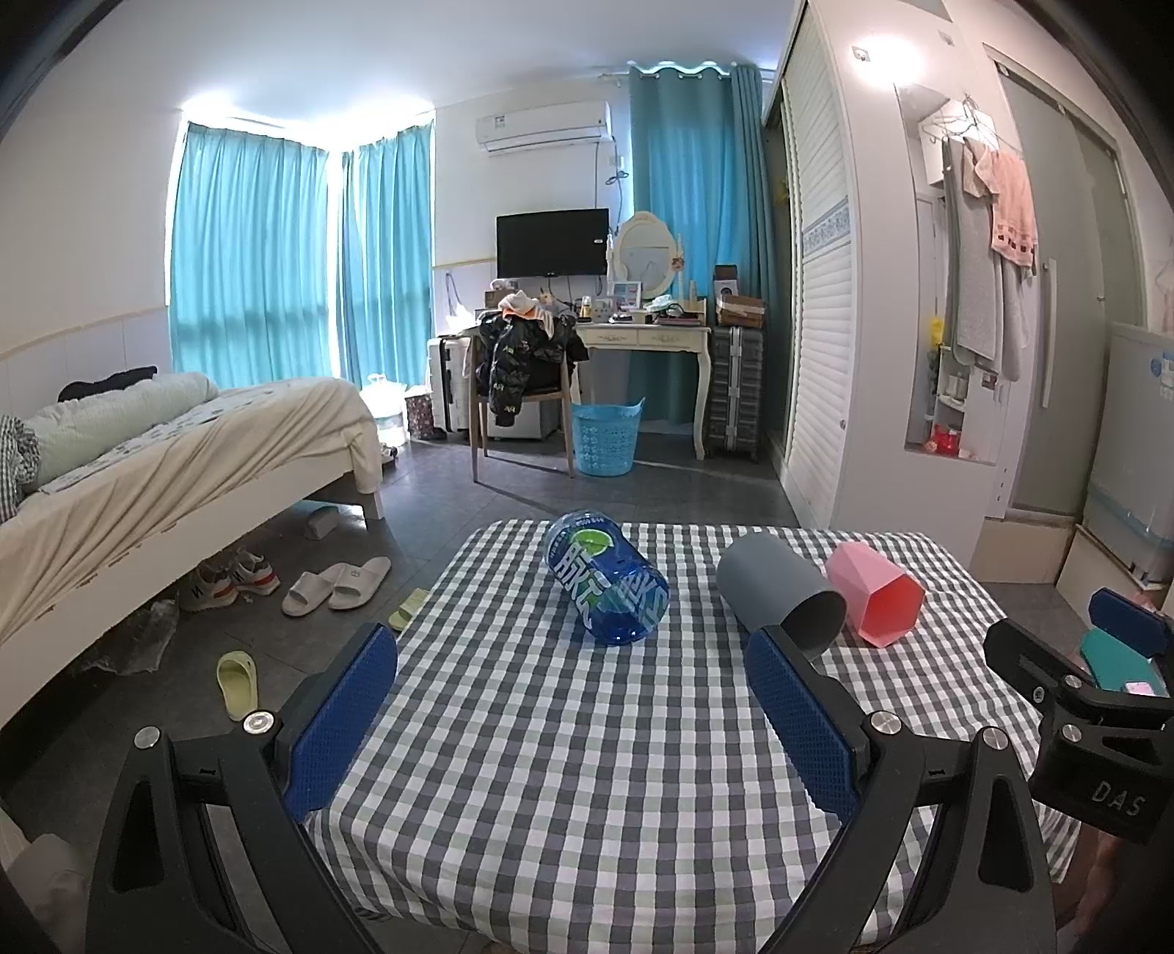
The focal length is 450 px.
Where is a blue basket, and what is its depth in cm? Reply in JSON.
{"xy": [605, 432], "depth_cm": 208.2}
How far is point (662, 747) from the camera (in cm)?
24.2
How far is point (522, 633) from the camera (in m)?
0.347
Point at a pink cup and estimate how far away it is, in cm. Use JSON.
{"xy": [882, 597], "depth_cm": 29.1}
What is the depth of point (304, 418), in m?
1.297
